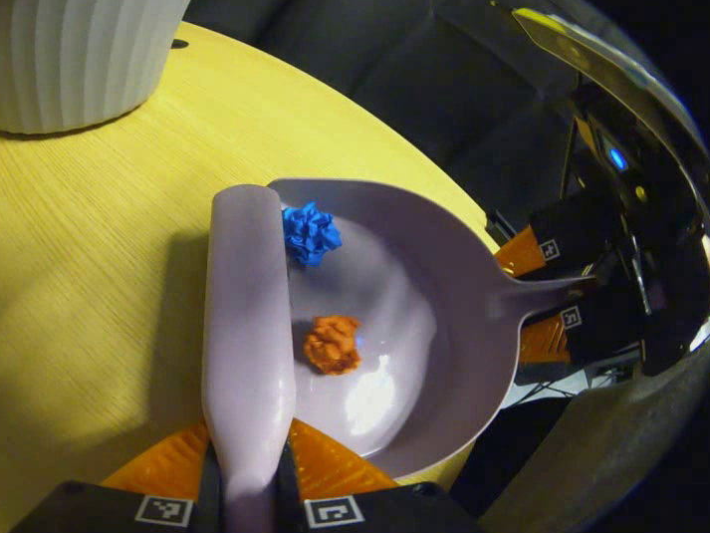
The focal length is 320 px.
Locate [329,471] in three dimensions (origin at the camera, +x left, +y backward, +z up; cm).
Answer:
(0.2, -9.4, -8.3)

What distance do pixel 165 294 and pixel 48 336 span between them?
7.1 centimetres

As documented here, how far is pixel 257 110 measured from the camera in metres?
0.276

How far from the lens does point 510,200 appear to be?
2.688 feet

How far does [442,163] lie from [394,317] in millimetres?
700

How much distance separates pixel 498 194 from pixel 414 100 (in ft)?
1.266

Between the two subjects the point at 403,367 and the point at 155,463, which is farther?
the point at 403,367

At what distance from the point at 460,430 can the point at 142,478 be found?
0.173 meters

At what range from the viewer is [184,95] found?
231 mm

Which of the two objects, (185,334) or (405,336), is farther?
(405,336)

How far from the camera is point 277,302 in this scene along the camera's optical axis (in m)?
0.119

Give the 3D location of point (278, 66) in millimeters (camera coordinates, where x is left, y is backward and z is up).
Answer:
(78, -362, 323)

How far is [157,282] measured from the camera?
14.8 cm

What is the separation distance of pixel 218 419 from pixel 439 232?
0.184 meters

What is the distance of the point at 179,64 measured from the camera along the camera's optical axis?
253 mm

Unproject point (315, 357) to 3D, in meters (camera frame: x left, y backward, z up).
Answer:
(0.020, -0.168, -0.056)

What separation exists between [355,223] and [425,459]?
17.3 centimetres

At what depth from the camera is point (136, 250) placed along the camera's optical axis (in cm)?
14.8

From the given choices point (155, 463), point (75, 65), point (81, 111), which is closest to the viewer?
point (155, 463)

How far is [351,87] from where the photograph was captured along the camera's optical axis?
0.553 m

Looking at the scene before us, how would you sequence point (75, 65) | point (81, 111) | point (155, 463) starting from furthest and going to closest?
point (81, 111), point (75, 65), point (155, 463)

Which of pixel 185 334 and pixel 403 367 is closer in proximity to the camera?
pixel 185 334

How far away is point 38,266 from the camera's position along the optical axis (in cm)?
10.6
